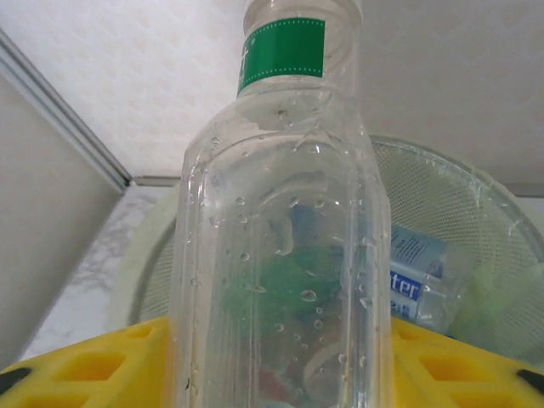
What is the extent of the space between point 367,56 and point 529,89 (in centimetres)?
19.8

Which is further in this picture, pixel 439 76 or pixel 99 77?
pixel 99 77

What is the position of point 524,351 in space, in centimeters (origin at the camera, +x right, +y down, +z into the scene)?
(13.3, 7.6, 17.4)

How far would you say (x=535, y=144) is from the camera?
46.1 cm

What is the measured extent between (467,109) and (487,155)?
0.097 meters

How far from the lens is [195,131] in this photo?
2.068ft

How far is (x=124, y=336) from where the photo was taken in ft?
0.257

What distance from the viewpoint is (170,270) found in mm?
268

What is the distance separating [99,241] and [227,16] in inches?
20.69

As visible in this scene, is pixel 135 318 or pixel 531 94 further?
pixel 531 94

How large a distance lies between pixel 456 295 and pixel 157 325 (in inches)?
9.03

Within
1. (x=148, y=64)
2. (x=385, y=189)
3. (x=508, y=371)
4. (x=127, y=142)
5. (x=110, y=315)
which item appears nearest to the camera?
(x=508, y=371)

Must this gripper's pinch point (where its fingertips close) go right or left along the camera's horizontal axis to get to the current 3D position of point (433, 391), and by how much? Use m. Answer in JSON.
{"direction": "right", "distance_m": 0.028}

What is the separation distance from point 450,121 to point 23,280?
2.616 feet

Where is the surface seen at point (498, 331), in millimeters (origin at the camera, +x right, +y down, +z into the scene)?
(140, 77, 204)

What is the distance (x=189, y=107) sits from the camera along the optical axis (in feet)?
1.914

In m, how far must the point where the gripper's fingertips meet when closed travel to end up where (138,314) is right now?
0.176

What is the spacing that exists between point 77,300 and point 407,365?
696 millimetres

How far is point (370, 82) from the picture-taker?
1.482 ft

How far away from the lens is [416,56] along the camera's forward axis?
1.330 feet

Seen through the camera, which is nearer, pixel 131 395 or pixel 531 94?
pixel 131 395

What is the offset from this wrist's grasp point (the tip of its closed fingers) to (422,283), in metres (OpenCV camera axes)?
(0.104, 0.017, 0.139)

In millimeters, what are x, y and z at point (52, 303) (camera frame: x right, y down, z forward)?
(-434, 192, 656)

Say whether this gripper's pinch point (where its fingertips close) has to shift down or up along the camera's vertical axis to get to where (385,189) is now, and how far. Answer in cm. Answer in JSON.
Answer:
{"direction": "up", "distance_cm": 5.1}

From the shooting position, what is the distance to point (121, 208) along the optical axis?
29.60 inches

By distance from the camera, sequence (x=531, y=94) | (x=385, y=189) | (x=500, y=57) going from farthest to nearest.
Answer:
(x=531, y=94) → (x=500, y=57) → (x=385, y=189)

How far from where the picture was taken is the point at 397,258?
0.245m
